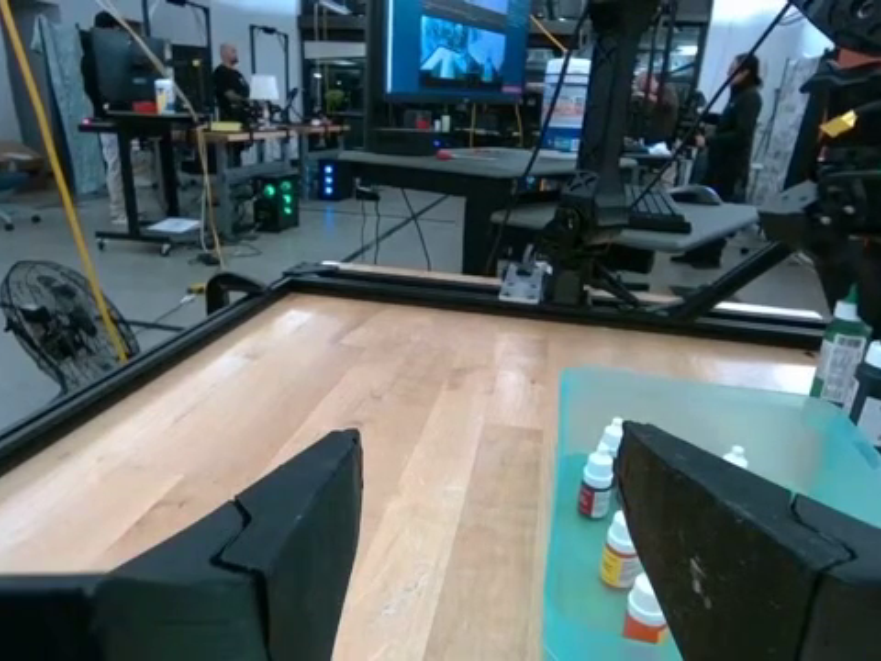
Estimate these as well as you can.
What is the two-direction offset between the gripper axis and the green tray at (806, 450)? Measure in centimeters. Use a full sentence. In the gripper's own frame, pointing the fingers straight at the green tray at (806, 450) calls for a shift of 25.7 centimeters right and 16.4 centimeters down.
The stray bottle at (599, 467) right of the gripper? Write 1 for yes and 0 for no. 1
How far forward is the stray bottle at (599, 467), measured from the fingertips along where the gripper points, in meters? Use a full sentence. The forward distance from the fingertips along the gripper's pointing direction to the stray bottle at (599, 467) is 0.228 meters.
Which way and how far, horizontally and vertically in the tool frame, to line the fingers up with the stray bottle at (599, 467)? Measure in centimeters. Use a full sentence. Aligning the claw with the stray bottle at (599, 467) in gripper coordinates takes 9.5 centimeters right and 14.9 centimeters down.
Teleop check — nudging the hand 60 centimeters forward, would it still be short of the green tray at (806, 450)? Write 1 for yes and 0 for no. 0
